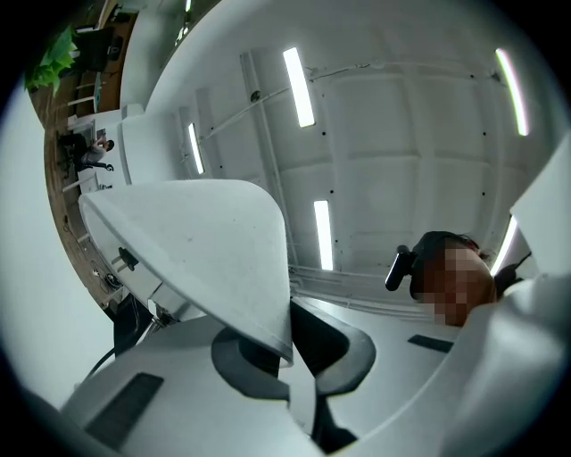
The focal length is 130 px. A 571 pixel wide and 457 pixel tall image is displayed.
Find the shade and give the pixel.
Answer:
[196,240]

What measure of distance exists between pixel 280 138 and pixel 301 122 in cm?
115.8

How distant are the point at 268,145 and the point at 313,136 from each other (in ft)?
3.171

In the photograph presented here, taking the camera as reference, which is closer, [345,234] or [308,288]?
[345,234]

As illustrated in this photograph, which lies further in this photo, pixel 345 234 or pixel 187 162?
pixel 187 162

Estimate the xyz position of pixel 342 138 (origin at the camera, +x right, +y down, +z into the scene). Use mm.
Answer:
(939, -1573, 1971)

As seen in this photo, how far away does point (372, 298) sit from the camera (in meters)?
2.357

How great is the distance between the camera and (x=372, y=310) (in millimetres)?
2003

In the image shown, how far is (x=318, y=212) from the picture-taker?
72.75 inches

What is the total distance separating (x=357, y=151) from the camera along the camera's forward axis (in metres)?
1.960

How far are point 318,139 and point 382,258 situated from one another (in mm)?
2728

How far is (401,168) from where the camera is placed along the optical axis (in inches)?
69.06

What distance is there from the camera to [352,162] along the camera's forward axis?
6.799 ft

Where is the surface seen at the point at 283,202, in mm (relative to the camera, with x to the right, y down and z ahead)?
(-92, -581, 2790)

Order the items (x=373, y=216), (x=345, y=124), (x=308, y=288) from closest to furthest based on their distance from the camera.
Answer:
(x=345, y=124), (x=373, y=216), (x=308, y=288)

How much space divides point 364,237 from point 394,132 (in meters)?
2.017

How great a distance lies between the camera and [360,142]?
1871mm

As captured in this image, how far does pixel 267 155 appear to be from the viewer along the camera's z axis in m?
2.599
